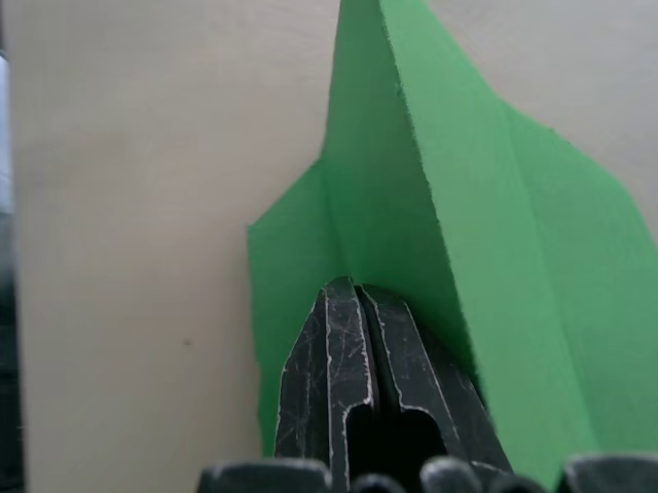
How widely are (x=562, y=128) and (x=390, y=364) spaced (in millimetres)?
102

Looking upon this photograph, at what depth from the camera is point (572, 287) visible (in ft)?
0.37

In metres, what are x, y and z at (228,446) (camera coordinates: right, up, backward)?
(-0.025, -0.050, -0.099)

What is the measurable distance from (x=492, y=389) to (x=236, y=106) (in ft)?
0.39

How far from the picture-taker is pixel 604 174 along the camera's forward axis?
4.63 inches

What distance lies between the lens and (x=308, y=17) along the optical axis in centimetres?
15.1

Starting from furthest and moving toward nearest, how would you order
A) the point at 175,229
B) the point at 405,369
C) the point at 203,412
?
the point at 175,229, the point at 203,412, the point at 405,369

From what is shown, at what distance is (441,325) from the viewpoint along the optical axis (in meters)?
0.07

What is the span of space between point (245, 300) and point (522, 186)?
88mm

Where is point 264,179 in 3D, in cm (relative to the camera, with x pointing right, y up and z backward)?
(-2.0, 2.0, -12.7)

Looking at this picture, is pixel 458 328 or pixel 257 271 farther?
pixel 257 271

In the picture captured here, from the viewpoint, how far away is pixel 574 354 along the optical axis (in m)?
0.11

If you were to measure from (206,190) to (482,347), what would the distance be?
0.10m

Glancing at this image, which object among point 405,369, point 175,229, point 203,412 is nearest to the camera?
point 405,369

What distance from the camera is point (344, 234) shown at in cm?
11.7

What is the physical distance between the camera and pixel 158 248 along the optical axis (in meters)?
0.12

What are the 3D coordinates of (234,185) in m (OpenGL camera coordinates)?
(-0.030, 0.018, -0.127)

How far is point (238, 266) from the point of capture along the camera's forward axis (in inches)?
4.61

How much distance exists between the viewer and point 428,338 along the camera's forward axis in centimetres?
6.8

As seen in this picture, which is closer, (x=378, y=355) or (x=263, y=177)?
(x=378, y=355)

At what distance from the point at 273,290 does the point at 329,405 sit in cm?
6.1

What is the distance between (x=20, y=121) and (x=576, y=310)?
0.646 feet
